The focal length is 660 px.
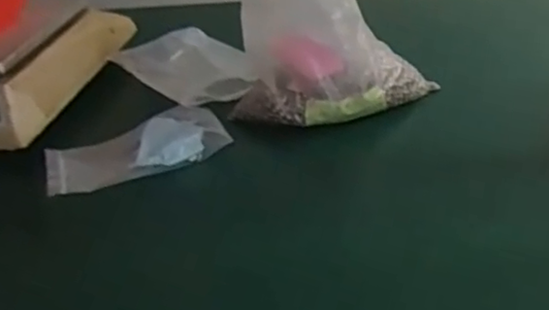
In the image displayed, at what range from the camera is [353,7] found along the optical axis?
690 millimetres

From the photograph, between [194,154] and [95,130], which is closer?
[194,154]

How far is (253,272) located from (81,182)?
23.3 cm

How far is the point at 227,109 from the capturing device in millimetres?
807

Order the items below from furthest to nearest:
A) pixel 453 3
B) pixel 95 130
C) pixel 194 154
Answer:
1. pixel 95 130
2. pixel 453 3
3. pixel 194 154

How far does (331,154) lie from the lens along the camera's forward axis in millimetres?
805

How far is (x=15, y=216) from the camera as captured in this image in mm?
797

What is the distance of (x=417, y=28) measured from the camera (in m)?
0.792

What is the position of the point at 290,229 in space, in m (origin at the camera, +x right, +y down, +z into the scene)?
(0.022, 0.092, 0.822)

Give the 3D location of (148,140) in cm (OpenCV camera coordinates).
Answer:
(-12.9, -1.5, 75.0)

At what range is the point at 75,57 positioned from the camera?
0.825 metres

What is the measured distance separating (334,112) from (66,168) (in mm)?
276

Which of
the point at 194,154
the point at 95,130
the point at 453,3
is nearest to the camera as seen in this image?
the point at 194,154

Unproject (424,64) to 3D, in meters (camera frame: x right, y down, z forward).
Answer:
(0.181, -0.109, 0.776)

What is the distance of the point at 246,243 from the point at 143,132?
0.582 ft

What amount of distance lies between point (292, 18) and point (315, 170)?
0.639 ft

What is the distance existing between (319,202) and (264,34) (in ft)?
0.709

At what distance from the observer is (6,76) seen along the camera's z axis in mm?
740

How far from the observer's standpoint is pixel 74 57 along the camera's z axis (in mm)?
821

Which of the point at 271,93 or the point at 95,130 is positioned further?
the point at 95,130

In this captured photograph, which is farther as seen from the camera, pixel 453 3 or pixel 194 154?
pixel 453 3

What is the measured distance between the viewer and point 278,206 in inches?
32.11

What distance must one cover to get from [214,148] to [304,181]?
0.140m
